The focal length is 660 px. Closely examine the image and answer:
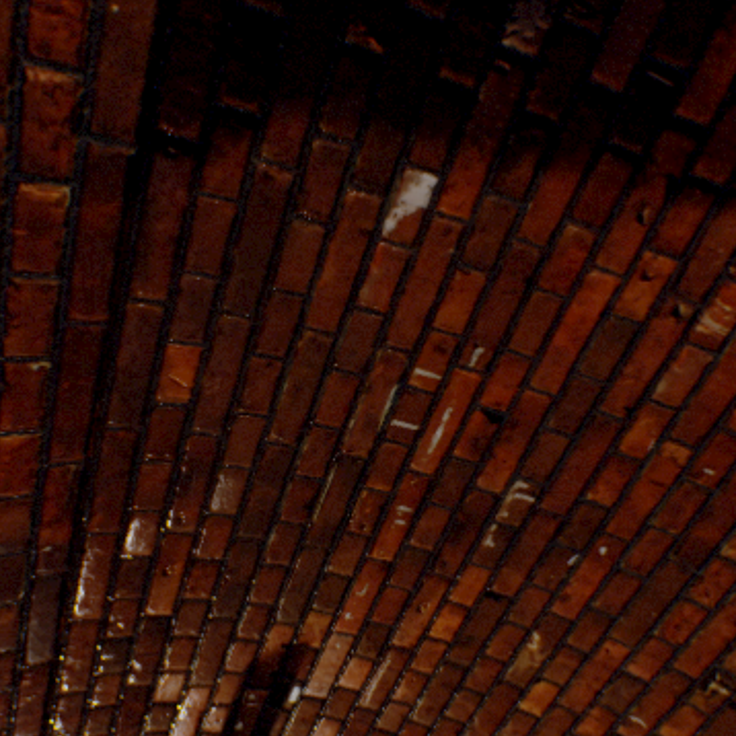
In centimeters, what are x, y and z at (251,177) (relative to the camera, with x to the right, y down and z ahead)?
(-22, -35, 126)

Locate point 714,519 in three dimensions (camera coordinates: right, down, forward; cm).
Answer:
(88, 39, 167)

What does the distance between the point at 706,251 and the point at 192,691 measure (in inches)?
73.5

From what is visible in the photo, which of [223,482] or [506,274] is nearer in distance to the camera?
[506,274]

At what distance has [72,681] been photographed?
1.79m

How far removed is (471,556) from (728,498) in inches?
26.1

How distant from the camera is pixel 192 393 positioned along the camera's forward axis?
1452mm

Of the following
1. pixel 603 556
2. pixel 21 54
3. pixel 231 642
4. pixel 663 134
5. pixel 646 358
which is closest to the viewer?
pixel 21 54

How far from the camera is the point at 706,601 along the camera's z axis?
1744 millimetres

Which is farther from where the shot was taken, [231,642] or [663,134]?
[231,642]

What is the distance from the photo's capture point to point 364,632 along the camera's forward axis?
1947 mm

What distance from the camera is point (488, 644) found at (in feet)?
6.39

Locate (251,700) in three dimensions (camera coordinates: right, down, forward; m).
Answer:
(-0.38, 1.08, 2.05)

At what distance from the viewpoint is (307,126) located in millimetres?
1245

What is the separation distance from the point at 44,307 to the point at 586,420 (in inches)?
48.1

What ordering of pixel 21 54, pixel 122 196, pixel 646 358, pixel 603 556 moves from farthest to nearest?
pixel 603 556, pixel 646 358, pixel 122 196, pixel 21 54

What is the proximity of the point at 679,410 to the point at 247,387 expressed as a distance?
1.02 metres

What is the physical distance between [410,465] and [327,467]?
0.21 metres

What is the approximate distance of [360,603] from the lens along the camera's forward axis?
1.89 m

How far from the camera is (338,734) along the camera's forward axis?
2162mm

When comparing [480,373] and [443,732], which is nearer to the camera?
[480,373]

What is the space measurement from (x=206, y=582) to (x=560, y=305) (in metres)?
1.17

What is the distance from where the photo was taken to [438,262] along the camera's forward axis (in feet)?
4.71
